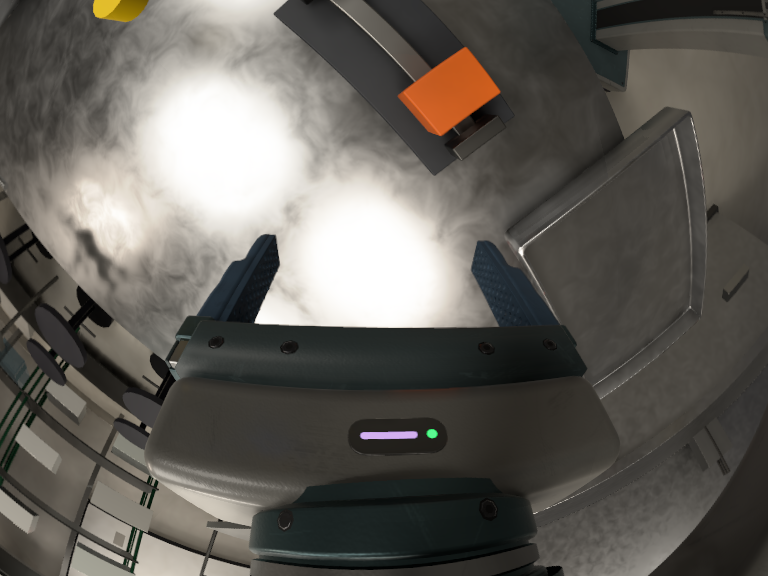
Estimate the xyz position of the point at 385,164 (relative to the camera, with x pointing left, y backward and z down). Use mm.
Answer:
(-2, -363, -160)

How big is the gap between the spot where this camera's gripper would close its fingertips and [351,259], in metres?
0.280

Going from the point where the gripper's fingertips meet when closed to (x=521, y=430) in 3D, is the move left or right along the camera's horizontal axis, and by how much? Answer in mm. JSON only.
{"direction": "right", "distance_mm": 32}

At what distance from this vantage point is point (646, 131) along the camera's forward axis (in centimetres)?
29.0

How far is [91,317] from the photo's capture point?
1400 mm

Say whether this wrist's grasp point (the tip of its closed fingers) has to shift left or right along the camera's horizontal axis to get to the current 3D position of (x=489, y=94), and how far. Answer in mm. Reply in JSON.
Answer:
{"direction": "right", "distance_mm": 92}

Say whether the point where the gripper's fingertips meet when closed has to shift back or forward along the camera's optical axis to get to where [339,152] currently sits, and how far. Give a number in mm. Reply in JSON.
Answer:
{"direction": "forward", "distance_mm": 189}

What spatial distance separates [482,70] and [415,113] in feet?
0.247

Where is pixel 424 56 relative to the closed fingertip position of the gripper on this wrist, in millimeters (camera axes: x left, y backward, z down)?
(-45, -74, -215)

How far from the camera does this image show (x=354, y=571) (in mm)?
27

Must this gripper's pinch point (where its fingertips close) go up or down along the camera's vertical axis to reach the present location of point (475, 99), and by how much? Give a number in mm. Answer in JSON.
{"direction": "up", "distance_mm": 137}

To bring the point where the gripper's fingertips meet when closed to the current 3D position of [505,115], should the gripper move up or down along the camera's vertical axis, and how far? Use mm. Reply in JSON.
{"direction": "up", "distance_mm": 169}

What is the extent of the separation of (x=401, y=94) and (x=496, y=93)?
8.1 centimetres

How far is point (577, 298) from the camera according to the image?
48.6 cm

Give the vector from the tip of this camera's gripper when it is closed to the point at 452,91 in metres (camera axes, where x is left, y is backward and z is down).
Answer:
(-0.060, -0.040, -0.140)

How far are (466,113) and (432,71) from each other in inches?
1.79

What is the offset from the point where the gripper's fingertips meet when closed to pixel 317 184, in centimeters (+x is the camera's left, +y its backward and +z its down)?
(8.5, -21.1, -11.8)

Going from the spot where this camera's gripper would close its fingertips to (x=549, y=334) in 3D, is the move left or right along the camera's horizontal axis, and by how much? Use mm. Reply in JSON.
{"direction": "right", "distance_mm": 53}

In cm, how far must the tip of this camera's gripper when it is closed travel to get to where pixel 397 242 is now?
26.8

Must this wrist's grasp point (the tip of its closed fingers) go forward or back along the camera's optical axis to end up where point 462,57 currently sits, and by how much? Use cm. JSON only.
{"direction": "forward", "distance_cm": 2.3}
